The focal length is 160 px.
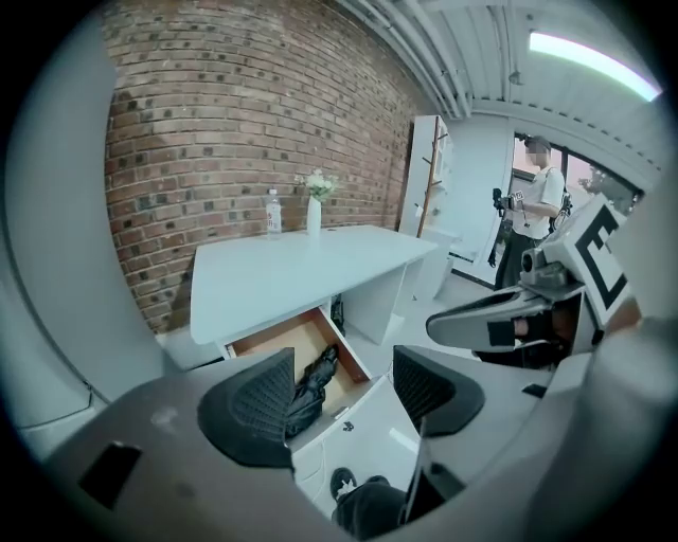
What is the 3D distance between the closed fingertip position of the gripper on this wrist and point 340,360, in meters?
0.433

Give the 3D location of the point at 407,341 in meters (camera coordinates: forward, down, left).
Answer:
(1.118, 0.548, -0.499)

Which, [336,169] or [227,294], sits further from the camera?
[336,169]

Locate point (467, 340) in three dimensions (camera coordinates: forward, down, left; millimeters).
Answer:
(112, 61, -109)

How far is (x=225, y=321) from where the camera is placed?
24.5 cm

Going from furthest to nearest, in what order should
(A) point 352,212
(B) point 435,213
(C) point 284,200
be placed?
1. (B) point 435,213
2. (A) point 352,212
3. (C) point 284,200

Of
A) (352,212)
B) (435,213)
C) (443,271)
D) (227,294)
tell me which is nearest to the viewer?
(227,294)

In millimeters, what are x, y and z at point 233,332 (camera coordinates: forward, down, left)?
(230, 106, 182)

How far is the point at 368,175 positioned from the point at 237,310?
4.199 ft

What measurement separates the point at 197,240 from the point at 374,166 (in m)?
1.302

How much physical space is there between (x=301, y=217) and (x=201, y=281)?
0.664 meters

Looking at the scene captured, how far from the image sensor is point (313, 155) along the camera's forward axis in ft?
2.583

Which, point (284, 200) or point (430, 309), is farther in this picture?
point (430, 309)

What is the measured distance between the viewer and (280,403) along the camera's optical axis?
7.1cm

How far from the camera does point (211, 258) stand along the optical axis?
471 mm

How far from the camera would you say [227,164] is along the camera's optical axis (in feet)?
1.729

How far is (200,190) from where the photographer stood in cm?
49.5

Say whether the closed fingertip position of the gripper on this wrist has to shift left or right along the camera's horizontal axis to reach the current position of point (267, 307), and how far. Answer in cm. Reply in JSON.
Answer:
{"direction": "left", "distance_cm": 15.5}

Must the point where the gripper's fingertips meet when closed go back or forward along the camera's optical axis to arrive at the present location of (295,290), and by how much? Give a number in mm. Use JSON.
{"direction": "forward", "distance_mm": 252}

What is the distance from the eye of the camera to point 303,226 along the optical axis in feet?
3.063

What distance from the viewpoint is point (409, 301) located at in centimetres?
116.7

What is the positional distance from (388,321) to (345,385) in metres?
0.605

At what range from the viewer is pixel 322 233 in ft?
2.934

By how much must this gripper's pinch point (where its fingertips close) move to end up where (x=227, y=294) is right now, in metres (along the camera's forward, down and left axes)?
(0.203, 0.003, 0.264)

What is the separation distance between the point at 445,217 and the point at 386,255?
2.241 metres

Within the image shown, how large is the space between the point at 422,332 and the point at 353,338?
58.9 centimetres

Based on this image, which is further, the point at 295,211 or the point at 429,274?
the point at 429,274
